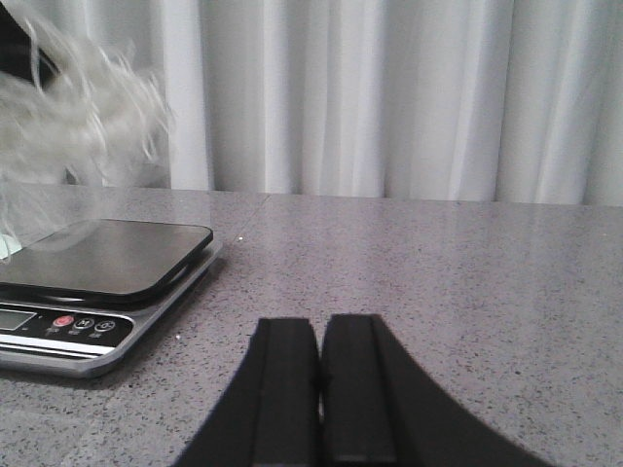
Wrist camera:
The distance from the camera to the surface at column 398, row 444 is 6.9 cm.
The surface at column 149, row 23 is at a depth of 72.0 cm.
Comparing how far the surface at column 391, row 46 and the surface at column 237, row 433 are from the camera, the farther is the surface at column 391, row 46.
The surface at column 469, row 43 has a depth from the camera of 65.3 cm.
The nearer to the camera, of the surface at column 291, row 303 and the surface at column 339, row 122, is the surface at column 291, row 303.
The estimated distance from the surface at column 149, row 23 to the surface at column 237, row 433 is 76.3 cm.
